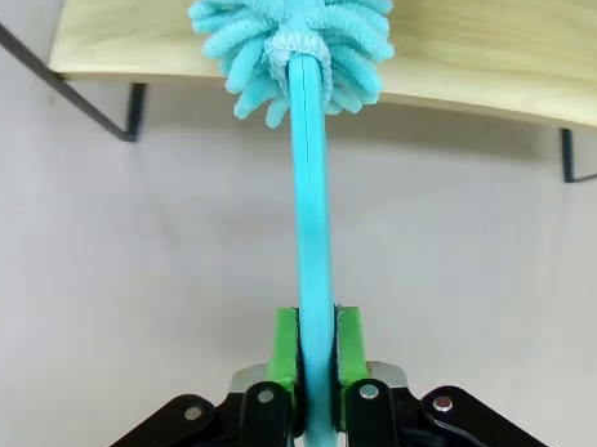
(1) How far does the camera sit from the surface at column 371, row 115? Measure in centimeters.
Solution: 39 cm
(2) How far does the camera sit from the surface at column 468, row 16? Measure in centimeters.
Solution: 23 cm
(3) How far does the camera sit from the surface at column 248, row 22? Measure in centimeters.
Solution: 14 cm
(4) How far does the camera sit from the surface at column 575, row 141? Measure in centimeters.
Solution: 40 cm
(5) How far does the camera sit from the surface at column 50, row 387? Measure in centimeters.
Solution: 36 cm
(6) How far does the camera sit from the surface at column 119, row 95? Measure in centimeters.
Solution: 37 cm
